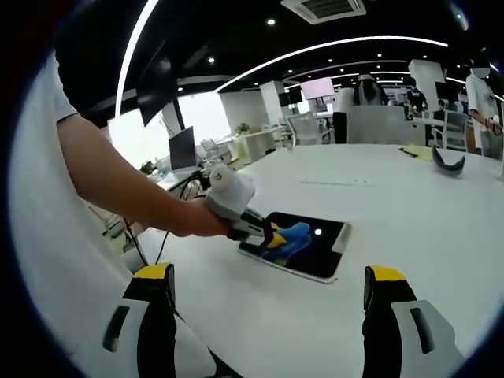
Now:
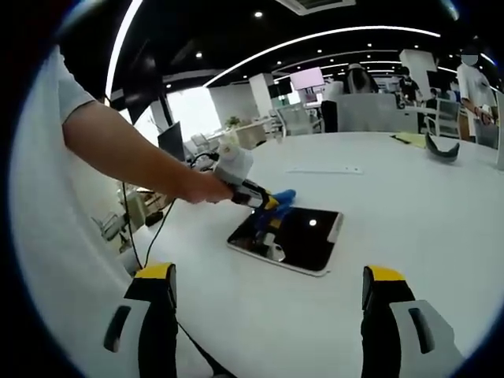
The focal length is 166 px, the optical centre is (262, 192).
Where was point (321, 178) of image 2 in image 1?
[330, 189]
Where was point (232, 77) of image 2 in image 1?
[243, 83]
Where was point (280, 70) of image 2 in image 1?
[291, 78]
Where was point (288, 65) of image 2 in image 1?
[299, 74]
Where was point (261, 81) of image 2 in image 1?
[271, 89]
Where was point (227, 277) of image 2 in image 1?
[235, 281]
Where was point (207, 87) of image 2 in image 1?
[218, 92]
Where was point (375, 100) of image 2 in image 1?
[384, 112]
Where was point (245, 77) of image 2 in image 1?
[256, 84]
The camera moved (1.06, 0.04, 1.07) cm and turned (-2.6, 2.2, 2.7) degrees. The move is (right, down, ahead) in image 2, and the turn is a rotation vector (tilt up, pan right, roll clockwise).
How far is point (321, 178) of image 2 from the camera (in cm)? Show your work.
Match in image 1: (330, 189)
Lens distortion: small
Corrected for the turn = (330, 189) rotated by (2.6, -2.2, -2.7) degrees = (322, 179)
Shift in x = 322 - 321 = 1 px, too small to triangulate
Depth ≈ 50.6 cm
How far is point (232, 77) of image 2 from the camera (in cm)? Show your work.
Match in image 1: (243, 83)
Lens distortion: too large to triangulate
Depth ≈ 473.2 cm
